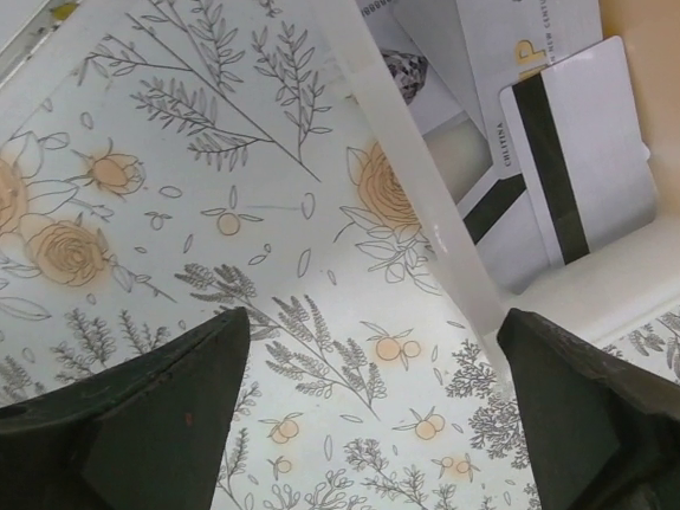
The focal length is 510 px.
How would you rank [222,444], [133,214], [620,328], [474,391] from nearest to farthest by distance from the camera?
1. [222,444]
2. [620,328]
3. [133,214]
4. [474,391]

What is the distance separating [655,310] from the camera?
18.8 centimetres

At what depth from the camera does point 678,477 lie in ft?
0.19

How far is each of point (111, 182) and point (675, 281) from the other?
22.5 centimetres

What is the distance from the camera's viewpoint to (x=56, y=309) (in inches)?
8.68

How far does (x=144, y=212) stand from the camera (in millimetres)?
212

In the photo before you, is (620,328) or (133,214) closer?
(620,328)

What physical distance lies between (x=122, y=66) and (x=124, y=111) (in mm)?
16

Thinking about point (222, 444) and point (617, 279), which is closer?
point (222, 444)

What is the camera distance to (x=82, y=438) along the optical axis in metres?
0.07

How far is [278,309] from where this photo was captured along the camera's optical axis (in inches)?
8.84

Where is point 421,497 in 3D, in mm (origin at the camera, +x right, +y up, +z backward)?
(42, -123, -253)

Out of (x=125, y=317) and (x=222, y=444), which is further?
(x=125, y=317)

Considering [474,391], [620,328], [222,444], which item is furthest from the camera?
[474,391]

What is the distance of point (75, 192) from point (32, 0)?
0.247ft

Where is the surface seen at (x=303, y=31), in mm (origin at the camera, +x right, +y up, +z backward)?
(-14, 86, -198)

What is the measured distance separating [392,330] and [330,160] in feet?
0.26

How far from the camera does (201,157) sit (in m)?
0.21

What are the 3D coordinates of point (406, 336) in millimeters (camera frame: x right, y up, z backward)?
(31, -37, -231)

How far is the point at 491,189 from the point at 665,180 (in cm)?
7.4

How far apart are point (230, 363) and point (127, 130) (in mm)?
118

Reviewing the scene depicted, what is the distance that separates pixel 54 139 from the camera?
0.20m

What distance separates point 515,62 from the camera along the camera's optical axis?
19.2cm
